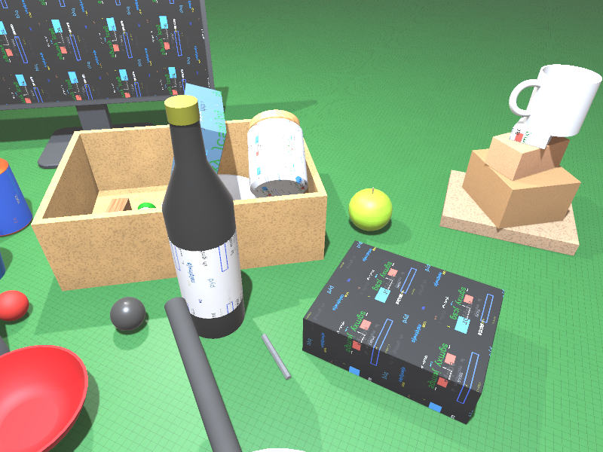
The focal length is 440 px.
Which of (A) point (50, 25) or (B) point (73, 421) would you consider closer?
(B) point (73, 421)

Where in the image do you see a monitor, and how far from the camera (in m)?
(99,58), 0.843 m

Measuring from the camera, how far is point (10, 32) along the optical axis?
789mm

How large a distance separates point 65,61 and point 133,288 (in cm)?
49.8

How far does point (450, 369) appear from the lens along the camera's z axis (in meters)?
0.46

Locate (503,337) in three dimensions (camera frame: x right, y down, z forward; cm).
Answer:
(26.2, 14.5, 56.9)

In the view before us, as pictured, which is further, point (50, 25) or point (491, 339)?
point (50, 25)

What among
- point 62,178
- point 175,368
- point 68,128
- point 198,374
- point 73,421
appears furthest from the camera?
point 68,128

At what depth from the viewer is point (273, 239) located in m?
0.64

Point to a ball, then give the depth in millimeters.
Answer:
(127,313), 545 millimeters

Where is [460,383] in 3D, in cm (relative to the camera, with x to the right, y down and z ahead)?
(16.1, 16.0, 44.6)

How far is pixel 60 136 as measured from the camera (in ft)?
3.17

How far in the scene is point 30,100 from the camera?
86.7 cm

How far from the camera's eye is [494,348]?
556mm

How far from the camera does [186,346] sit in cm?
41.6

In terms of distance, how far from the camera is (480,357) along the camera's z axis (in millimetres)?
470

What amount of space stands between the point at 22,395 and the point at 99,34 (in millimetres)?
639

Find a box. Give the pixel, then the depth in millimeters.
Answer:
(519, 194), 668 millimeters

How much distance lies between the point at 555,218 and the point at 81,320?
2.399ft

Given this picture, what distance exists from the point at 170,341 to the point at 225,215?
0.668 ft
